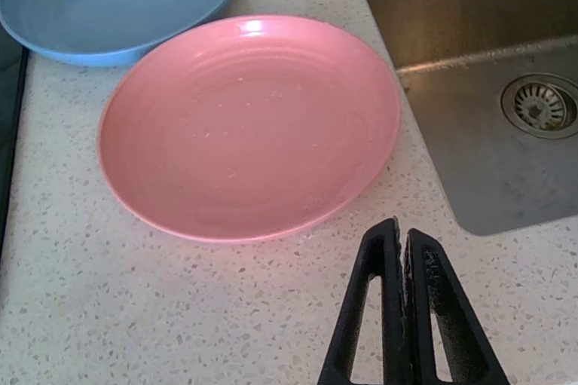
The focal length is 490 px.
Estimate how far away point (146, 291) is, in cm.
30.3
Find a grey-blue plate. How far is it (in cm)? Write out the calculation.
Pixel: (92, 23)
Edge pixels: (1, 23), (200, 23)
Apparent span = 200 - 1 = 199 px
Actual span ≈ 16.7 cm
Distance = focal length · actual span / apparent span = 490 · 16.7 / 199 = 41.1 cm
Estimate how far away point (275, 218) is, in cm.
31.5
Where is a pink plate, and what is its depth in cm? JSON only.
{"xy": [252, 119], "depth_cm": 37.2}
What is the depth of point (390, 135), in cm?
32.7
